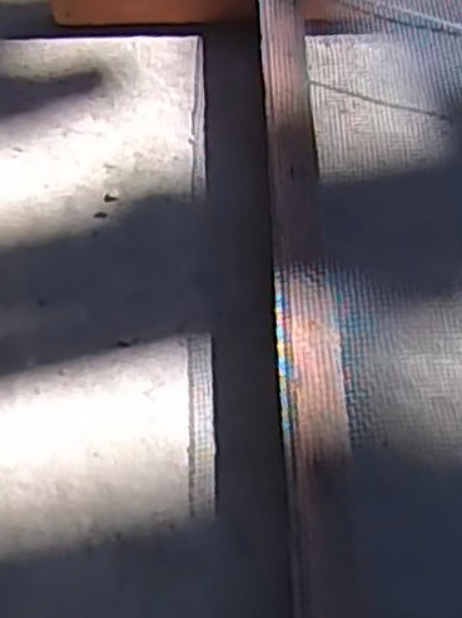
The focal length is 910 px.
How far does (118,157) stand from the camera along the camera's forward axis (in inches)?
22.56

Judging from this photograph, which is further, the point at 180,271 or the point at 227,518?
the point at 180,271

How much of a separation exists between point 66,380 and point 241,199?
141 mm

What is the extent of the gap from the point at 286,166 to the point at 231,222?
0.157 feet

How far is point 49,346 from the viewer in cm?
52.1

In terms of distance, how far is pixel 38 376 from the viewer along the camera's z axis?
0.51 metres

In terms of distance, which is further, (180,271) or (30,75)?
(30,75)

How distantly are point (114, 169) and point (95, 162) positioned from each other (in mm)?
14

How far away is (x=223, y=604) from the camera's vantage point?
1.514 feet

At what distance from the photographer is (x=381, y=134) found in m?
0.58

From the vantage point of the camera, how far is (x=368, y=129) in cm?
58.3

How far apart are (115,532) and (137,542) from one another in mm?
12

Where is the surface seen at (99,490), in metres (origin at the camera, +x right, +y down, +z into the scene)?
(-0.067, 0.090, 0.489)

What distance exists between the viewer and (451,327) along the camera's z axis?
519mm

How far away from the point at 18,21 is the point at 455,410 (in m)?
0.38

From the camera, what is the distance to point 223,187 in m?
0.55

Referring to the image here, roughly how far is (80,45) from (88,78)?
29 millimetres

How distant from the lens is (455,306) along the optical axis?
1.720 ft

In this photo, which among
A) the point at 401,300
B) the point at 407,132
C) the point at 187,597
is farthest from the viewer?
the point at 407,132

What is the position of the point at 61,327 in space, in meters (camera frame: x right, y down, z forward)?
(-0.095, 0.009, 0.526)

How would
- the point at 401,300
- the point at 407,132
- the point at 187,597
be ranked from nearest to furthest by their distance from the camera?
1. the point at 187,597
2. the point at 401,300
3. the point at 407,132

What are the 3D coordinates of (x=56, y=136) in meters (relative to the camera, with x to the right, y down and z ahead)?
(-0.112, -0.110, 0.579)
